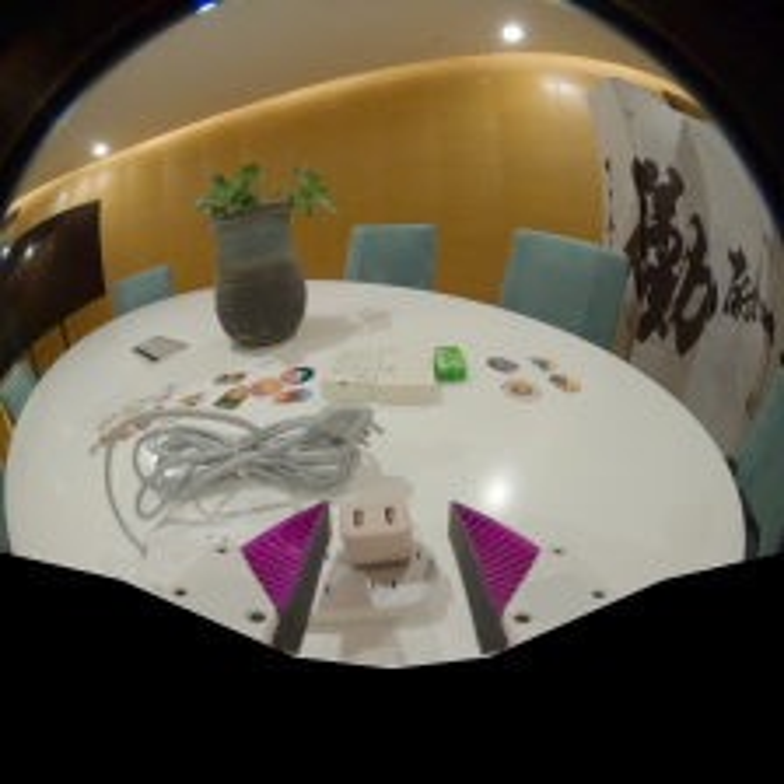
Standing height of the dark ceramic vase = 26.6 cm.
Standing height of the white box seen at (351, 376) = 3.0 cm.
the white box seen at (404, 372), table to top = 2.9 cm.
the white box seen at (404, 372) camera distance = 40.6 cm.
